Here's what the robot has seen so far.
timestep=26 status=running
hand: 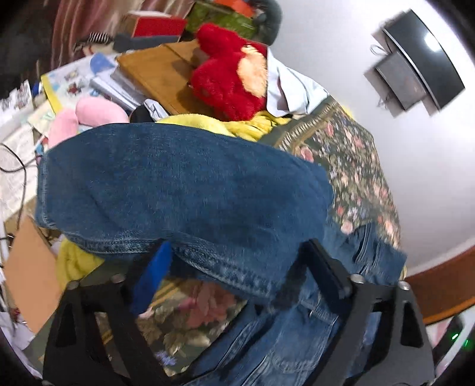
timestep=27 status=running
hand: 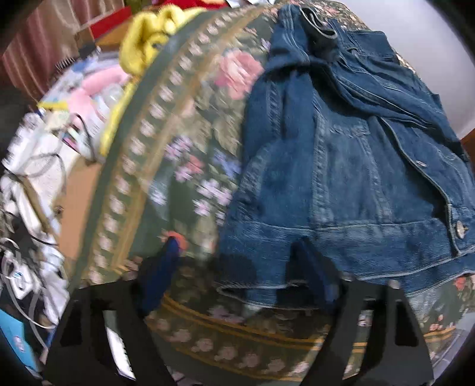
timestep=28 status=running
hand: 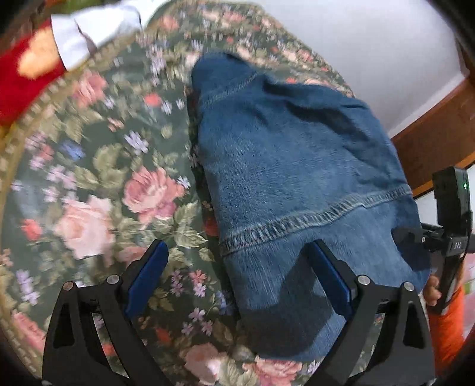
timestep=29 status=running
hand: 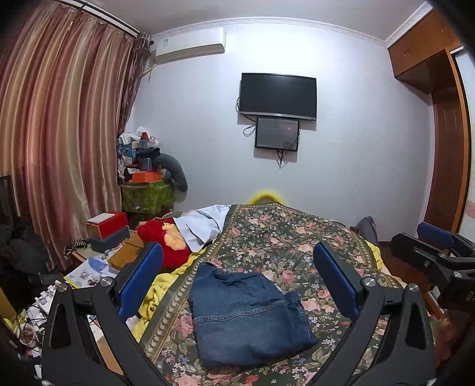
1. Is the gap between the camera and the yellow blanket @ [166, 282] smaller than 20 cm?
no
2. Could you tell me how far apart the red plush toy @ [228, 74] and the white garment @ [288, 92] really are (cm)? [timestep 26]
roughly 20.6 cm
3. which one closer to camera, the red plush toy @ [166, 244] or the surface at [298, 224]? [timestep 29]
The closer one is the red plush toy @ [166, 244].
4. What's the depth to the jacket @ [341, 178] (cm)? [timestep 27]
Roughly 13.2 cm.
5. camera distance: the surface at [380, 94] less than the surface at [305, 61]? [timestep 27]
no
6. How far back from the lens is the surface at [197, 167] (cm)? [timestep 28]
19.8 cm.
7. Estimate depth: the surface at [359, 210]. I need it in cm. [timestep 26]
Approximately 36.6 cm.
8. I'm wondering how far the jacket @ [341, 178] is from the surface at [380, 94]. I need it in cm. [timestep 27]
Looks like 20.5 cm.
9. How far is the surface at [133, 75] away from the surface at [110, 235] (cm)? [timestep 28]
About 18.6 cm, straight-line.
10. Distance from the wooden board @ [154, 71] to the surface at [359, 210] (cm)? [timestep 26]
That's roughly 57.3 cm.
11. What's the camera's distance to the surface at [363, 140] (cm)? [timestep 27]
16.7 cm, roughly.
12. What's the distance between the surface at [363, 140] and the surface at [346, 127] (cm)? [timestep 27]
That's roughly 2.7 cm.
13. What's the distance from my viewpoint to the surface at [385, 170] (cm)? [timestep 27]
About 13.3 cm.
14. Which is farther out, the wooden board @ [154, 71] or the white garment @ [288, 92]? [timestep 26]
It's the white garment.
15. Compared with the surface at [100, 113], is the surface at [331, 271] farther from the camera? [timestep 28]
no
